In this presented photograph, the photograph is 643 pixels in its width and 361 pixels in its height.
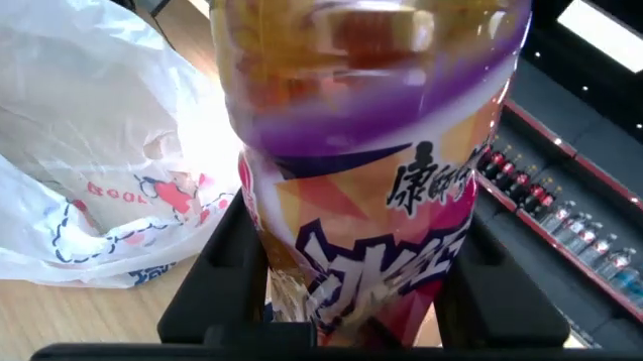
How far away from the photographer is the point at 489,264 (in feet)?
0.265

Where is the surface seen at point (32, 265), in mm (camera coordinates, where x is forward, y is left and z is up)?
(182, 163, -48)

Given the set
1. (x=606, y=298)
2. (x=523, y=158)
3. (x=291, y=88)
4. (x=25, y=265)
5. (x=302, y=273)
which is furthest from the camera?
(x=523, y=158)

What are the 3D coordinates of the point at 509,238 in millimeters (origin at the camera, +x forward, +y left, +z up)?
(1904, -1089, -338)

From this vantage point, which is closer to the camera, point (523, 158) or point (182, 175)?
point (182, 175)

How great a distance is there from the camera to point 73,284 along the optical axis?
211 millimetres

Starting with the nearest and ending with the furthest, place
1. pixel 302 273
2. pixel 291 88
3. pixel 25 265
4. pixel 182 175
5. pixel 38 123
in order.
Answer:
pixel 291 88 < pixel 302 273 < pixel 25 265 < pixel 38 123 < pixel 182 175

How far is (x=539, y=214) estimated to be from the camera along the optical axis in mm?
1790

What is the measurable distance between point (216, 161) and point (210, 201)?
0.169 feet

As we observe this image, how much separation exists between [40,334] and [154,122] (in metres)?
0.276

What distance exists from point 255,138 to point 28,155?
30.9cm

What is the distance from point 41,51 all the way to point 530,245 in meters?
2.150

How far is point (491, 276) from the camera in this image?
0.076 metres

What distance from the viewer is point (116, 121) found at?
1.283ft

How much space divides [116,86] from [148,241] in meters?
0.234

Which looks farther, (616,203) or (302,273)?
(616,203)

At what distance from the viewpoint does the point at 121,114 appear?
39.2 centimetres

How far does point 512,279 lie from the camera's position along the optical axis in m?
0.075

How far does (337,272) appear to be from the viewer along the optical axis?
0.245 feet

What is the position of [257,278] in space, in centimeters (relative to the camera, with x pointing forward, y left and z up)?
(8.1, 1.6, -2.5)

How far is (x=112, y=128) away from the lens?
0.386m

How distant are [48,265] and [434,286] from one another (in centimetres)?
21.5
